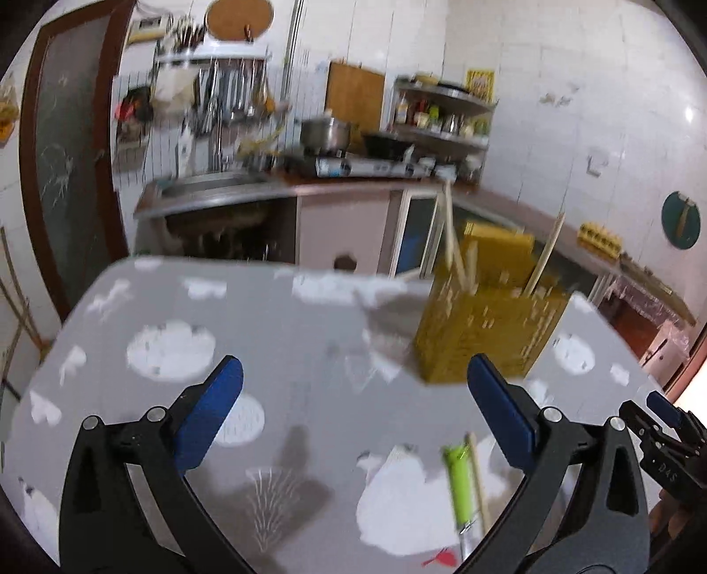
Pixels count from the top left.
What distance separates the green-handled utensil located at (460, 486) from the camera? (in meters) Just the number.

0.178

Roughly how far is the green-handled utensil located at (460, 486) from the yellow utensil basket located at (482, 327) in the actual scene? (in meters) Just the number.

0.156

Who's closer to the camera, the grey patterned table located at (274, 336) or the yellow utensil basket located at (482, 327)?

yellow utensil basket

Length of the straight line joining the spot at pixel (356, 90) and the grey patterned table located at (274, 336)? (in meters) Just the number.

1.693

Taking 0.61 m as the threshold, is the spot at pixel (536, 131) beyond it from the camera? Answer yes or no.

yes

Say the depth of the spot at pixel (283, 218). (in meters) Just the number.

1.115

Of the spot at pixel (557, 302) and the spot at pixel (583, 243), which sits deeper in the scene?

spot at pixel (583, 243)

